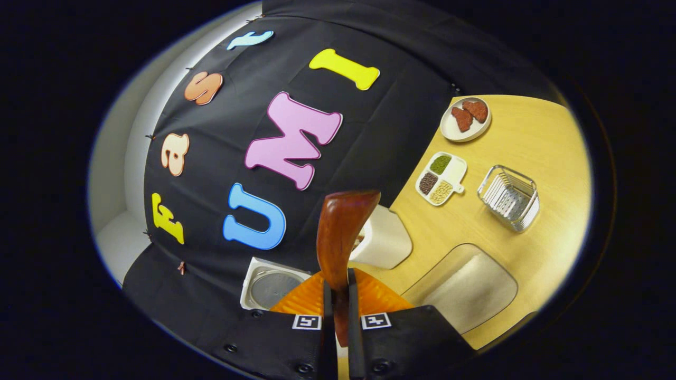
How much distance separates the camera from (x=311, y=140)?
61.4 cm

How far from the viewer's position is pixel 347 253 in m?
0.096

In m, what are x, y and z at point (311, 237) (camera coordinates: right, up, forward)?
(-0.125, -0.232, 0.749)

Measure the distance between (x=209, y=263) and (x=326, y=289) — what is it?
896 mm

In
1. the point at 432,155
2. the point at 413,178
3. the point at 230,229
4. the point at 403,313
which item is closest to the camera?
the point at 403,313

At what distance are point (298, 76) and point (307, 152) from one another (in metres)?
0.376

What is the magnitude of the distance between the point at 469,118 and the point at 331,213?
0.537 meters

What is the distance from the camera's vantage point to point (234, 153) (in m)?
0.600

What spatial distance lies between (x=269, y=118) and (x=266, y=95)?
0.389ft

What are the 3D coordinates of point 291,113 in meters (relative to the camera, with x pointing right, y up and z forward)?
(-0.181, 0.346, 0.567)

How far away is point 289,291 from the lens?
0.463 m

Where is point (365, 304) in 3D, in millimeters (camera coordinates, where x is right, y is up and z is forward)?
(16, -75, 79)

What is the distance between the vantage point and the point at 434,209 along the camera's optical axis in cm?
42.1

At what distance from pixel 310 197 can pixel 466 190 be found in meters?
0.565

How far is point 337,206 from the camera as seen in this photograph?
0.084m

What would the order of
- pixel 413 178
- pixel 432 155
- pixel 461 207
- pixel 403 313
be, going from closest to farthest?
1. pixel 403 313
2. pixel 461 207
3. pixel 432 155
4. pixel 413 178

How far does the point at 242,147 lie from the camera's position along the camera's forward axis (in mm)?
596

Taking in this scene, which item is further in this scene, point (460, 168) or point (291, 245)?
point (291, 245)

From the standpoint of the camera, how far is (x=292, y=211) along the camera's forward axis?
709 mm

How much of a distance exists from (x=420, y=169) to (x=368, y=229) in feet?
1.063

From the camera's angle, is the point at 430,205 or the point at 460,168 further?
the point at 430,205

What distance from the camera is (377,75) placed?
0.524 m
